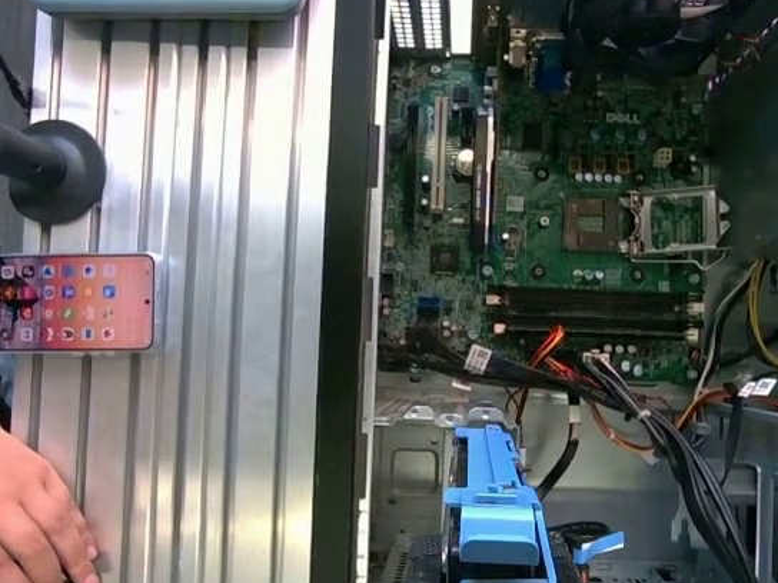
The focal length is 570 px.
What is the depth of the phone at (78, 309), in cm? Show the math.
Physical span ≈ 7.6 cm
Opposite edges: (78, 255), (78, 352)
Span in pixels = 352 - 255 = 97 px
Distance from the camera = focal length × physical span / span in pixels = 570 × 7.6 / 97 = 44.7 cm
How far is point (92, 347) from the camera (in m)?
0.44
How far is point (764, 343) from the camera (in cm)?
43.4
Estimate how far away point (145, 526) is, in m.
0.44
